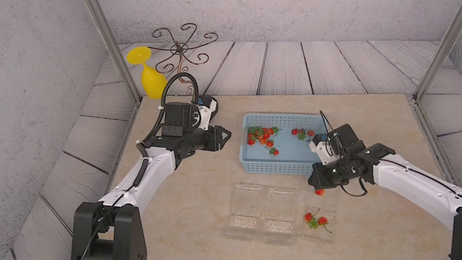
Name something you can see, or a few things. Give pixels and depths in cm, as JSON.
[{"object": "yellow plastic wine glass", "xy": [151, 80], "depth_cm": 95.4}, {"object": "bronze wire glass rack", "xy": [181, 49], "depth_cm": 93.9}]
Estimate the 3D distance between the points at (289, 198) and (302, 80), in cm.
49.5
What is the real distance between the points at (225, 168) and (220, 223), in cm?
18.8
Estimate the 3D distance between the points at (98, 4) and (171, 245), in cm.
78.0
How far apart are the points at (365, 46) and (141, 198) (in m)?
0.92
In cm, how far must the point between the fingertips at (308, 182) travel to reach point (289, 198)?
11.1
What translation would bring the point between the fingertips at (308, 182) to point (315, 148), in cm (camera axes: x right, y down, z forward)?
1.3, -10.3, -4.2
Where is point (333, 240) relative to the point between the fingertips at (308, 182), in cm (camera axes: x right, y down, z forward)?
7.0, 15.9, -1.8
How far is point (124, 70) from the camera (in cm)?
114.0
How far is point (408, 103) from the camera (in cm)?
122.2
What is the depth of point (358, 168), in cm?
62.7
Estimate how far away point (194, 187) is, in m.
0.98
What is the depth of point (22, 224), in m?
0.68
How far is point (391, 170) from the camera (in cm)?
57.8
